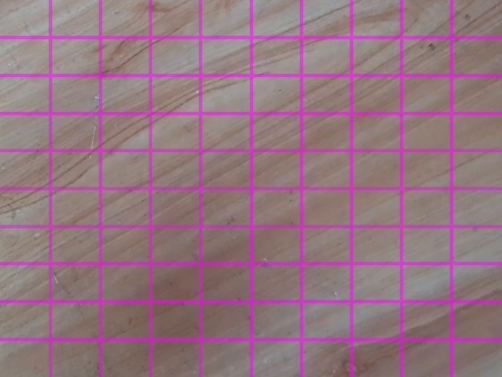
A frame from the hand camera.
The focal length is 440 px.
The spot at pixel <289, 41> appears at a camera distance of 22.9 cm.
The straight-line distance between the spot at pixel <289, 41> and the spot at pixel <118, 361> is 16.0 cm.
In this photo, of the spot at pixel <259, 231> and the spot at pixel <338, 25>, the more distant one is the spot at pixel <338, 25>.
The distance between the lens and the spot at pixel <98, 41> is 22.5 cm.
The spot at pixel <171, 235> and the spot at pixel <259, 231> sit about 3.7 cm from each other.
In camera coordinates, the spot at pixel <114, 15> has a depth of 23.1 cm.
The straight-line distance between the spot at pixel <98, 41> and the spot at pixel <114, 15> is 1.7 cm.
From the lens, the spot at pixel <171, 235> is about 18.9 cm away.
